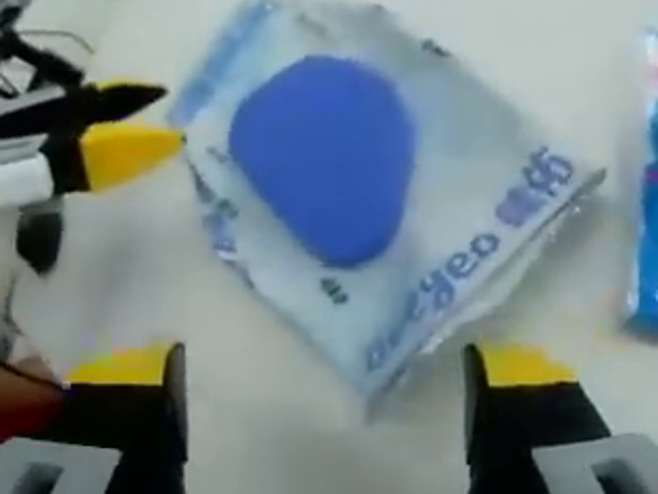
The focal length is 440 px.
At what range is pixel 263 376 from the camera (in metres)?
0.18

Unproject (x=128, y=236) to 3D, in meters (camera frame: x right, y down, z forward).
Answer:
(-0.135, -0.003, 0.279)

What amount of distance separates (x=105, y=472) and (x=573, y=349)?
123 mm

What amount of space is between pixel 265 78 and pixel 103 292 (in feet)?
0.62

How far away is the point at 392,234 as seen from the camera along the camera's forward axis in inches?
6.17

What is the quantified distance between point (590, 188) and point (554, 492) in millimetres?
90

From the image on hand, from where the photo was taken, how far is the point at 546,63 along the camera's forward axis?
0.460 feet

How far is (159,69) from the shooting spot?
12.82 inches

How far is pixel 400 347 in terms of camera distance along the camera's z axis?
126mm

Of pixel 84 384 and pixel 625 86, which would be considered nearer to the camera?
pixel 84 384

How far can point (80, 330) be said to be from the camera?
292 millimetres

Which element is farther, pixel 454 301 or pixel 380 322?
pixel 380 322

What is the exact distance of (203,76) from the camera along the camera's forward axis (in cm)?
23.1

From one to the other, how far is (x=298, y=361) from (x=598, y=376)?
111mm

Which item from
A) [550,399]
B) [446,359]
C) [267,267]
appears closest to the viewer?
[550,399]

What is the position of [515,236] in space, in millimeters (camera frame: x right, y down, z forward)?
(54, -1, 121)

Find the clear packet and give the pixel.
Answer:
[382,188]

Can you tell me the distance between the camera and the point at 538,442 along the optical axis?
7.1 centimetres
